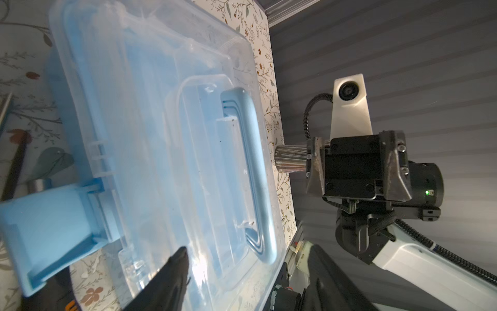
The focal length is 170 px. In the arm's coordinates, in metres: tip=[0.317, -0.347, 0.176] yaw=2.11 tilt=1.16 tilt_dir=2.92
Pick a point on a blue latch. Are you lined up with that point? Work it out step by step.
Blue latch: pixel (53, 234)
Going straight down, the gripper lands at: (113, 233)
Offset right in the image ≈ -0.051 m
Offset up in the image ≈ 0.008 m
Image right, in the arm's axes = (cos(yaw), sin(yaw)) = (cos(2.11), sin(2.11)) = (-0.513, 0.858)
Image up, in the arm's axes = (-sin(yaw), cos(yaw)) = (-0.858, -0.513)
Move = offset right × image right + offset up × image up = -0.051 × (-0.513, 0.858) + 0.008 × (-0.858, -0.513) = (0.019, -0.048) m
New position = tip + move = (0.317, -0.347) + (0.019, -0.048) = (0.336, -0.395) m
Distance to move = √(0.019² + (-0.048)²) = 0.052 m
Lined up (within 0.02 m)? 0.052 ≥ 0.02, so no
